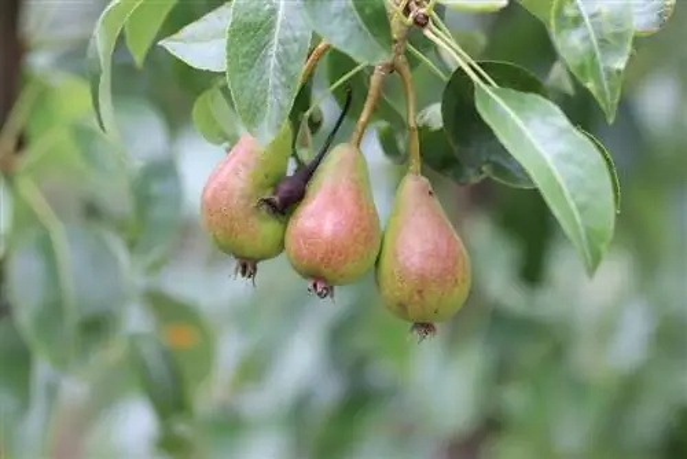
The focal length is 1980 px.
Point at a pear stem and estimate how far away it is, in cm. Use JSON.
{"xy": [410, 114], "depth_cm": 69.5}
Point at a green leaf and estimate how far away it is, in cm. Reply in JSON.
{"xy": [555, 165], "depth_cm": 62.1}
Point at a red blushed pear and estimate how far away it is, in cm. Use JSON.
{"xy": [422, 259], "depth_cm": 67.4}
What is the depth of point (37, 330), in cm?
101.6
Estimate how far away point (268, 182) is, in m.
0.69
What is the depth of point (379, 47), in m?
0.63
